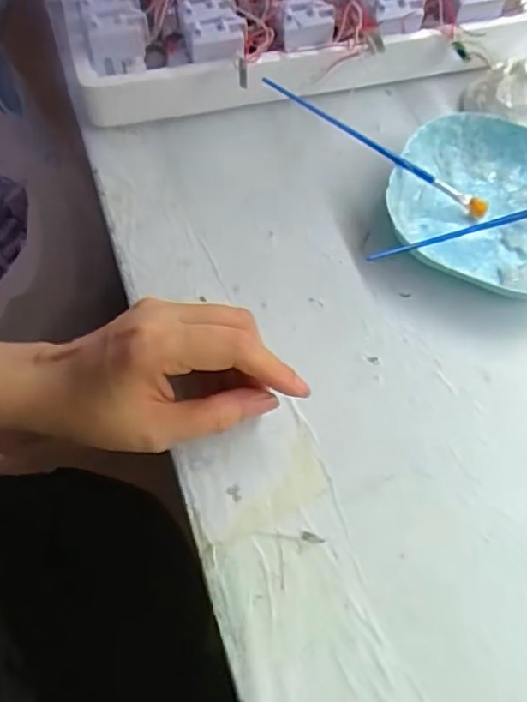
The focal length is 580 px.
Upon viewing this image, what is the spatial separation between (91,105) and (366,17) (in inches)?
7.96

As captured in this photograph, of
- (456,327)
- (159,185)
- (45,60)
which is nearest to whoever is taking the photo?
(456,327)

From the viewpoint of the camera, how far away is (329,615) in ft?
0.913

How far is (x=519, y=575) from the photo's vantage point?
0.951 ft

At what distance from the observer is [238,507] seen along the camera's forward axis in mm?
296

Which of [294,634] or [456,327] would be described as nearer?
[294,634]

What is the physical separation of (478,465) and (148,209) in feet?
0.816

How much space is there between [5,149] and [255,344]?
0.699 metres

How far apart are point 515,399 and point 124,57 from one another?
0.338 metres

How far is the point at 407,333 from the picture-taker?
0.345m

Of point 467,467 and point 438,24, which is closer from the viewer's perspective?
point 467,467

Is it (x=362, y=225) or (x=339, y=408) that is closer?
(x=339, y=408)

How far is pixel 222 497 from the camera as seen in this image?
0.977 ft

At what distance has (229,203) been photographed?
0.383 meters

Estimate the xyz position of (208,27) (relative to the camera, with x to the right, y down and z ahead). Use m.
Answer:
(-0.037, -0.221, 0.377)

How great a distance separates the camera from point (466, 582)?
28.8 cm

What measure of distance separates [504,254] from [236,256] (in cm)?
16.8

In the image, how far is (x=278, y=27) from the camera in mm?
389

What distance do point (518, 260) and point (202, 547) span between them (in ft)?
0.832

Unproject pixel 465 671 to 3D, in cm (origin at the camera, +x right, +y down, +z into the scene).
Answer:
(8.6, 13.6, 27.3)

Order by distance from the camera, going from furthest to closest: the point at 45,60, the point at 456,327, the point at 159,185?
1. the point at 45,60
2. the point at 159,185
3. the point at 456,327

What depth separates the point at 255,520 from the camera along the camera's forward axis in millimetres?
294

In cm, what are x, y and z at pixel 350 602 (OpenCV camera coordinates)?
(3.9, 11.2, 28.2)
